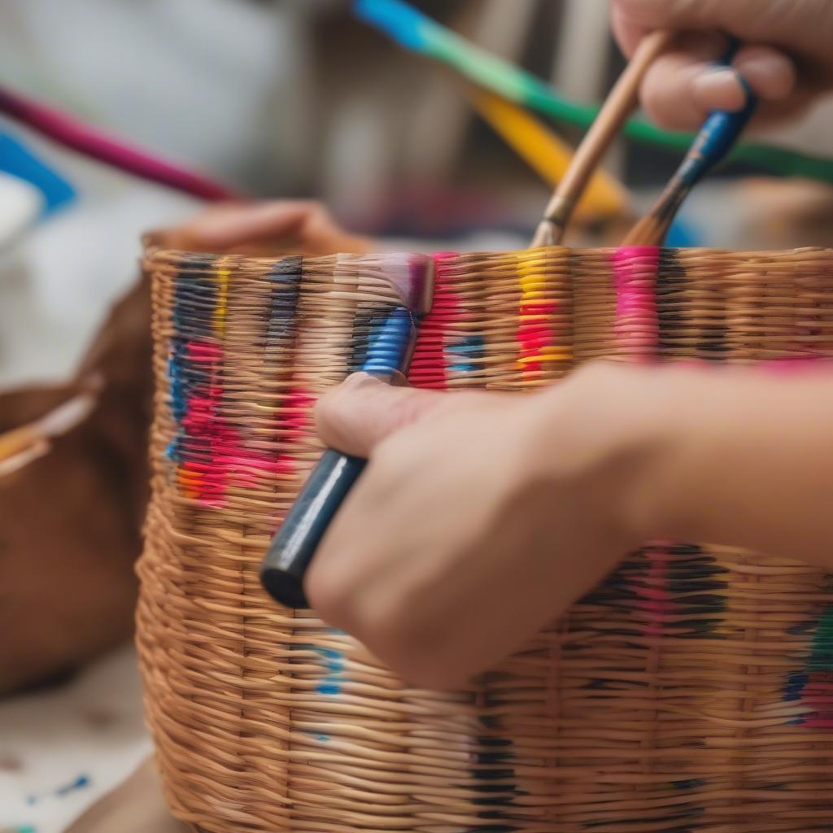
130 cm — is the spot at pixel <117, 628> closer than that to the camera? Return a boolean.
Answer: true
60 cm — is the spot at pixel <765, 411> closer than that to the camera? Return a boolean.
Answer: true
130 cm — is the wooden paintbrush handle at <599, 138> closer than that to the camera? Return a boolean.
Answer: true
